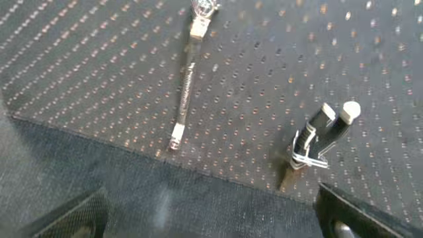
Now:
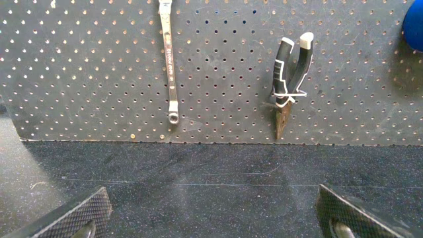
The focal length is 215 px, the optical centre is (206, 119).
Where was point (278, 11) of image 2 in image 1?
[327, 67]
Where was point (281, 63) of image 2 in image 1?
[313, 129]
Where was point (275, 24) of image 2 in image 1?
[319, 80]
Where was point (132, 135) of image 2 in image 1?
[126, 144]
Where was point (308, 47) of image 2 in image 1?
[349, 123]
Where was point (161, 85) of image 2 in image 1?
[171, 104]
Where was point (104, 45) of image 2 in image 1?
[118, 45]
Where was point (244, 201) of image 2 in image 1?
out of view
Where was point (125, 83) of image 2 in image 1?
[131, 91]
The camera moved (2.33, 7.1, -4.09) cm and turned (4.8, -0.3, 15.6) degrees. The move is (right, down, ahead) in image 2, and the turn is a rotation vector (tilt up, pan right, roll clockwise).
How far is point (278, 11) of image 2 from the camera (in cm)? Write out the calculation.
Match in image 1: (327, 67)
Lens distortion: small
Without the rotation = (327, 67) rotated by (-4.8, 0.3, -15.6) degrees = (310, 55)
Disparity in y = 55 - 11 = 44 px
Pixels from centre = 55 - 119 = -64 px
Depth = (focal length × move down - pixels from centre × move ahead) / disparity = (215 × 7.1 - (-64) × (-4.09)) / 44 = (1526.5 - 261.76) / 44 = 1264.74 / 44 = 28.7 cm
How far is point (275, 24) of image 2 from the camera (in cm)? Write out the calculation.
Match in image 1: (319, 80)
Lens distortion: small
Without the rotation = (319, 80) rotated by (-4.8, 0.3, -15.6) degrees = (306, 70)
Disparity in y = 70 - 24 = 46 px
Pixels from centre = 70 - 119 = -49 px
Depth = (focal length × move down - pixels from centre × move ahead) / disparity = (215 × 7.1 - (-49) × (-4.09)) / 46 = (1526.5 - 200.41) / 46 = 1326.09 / 46 = 28.8 cm
